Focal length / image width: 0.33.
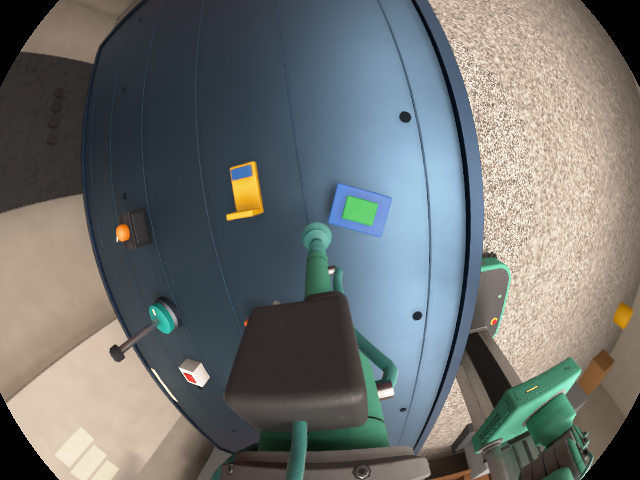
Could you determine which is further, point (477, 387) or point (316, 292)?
point (477, 387)

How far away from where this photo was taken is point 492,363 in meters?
0.637

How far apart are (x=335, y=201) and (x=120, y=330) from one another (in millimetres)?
2738

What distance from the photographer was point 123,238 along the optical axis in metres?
0.353

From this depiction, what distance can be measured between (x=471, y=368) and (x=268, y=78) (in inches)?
47.97

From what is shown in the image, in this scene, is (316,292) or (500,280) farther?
(500,280)

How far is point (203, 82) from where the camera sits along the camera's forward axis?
31.1cm

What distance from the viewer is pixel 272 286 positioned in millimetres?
394

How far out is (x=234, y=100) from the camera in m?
0.315

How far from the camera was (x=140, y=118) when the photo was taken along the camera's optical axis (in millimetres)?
352

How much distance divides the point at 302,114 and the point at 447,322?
0.471 meters

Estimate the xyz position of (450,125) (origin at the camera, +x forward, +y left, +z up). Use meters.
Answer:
(0.270, -0.214, 0.188)

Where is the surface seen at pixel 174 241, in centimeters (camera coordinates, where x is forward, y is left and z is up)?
(41.3, 33.5, -0.3)

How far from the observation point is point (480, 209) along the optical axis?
0.279 metres

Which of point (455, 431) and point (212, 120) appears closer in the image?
point (212, 120)

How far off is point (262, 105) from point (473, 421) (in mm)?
1219

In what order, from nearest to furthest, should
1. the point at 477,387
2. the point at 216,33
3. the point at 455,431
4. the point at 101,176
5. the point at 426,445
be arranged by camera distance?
the point at 216,33, the point at 101,176, the point at 477,387, the point at 455,431, the point at 426,445

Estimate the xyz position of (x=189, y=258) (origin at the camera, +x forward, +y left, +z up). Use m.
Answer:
(0.416, 0.292, -0.041)

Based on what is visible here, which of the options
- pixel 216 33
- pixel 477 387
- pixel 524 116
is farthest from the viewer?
pixel 524 116

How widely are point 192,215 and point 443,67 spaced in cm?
55.0

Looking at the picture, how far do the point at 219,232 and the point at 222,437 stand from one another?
48.08 inches

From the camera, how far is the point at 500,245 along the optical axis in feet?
3.285

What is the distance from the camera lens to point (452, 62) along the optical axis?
0.221 m
